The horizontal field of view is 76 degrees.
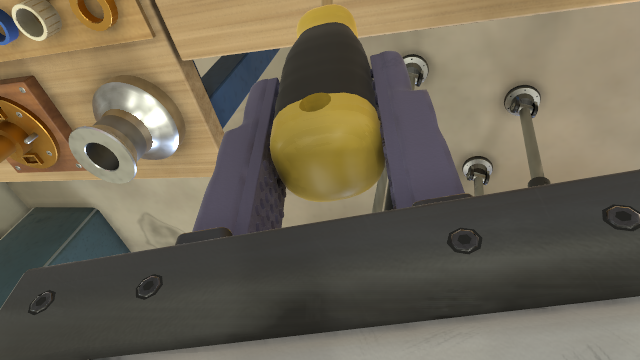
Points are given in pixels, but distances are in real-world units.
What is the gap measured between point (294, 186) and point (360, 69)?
0.042m

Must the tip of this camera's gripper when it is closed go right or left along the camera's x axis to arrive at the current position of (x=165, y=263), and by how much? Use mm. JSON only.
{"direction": "left", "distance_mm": 30}

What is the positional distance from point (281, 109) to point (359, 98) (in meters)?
0.022

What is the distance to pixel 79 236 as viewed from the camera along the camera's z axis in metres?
2.024

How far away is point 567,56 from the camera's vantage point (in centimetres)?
111.8

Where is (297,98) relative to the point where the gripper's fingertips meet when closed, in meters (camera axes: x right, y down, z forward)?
(-0.010, 0.010, -0.034)

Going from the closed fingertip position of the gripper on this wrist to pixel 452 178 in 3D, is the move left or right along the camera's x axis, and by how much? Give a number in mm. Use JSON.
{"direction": "right", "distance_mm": 24}

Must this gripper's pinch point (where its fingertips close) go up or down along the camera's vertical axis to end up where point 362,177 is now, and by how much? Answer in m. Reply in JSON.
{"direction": "down", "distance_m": 0.032}

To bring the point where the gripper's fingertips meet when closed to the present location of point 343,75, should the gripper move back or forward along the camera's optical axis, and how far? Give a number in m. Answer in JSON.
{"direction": "back", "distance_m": 0.029}

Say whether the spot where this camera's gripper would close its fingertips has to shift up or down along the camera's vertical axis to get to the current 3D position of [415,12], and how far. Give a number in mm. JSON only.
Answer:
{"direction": "up", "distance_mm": 109}

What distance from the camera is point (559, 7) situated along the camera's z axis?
12.60 inches

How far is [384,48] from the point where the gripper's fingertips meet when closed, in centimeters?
114.6

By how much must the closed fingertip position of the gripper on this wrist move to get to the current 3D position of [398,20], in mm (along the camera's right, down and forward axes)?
(64, -105, 206)

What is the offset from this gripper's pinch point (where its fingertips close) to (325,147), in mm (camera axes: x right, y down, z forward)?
(-2, 24, -44)

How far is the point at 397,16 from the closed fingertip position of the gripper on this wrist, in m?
0.239

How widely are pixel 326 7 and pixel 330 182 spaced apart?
94 millimetres

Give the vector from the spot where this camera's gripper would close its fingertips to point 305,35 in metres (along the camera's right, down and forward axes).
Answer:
(-0.009, -0.021, 0.004)

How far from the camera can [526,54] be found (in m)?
1.139

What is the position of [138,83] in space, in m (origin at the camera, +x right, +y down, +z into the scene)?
(-0.200, -0.106, 0.454)

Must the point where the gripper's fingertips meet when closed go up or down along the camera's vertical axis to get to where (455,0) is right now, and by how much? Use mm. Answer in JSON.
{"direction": "up", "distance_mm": 113}
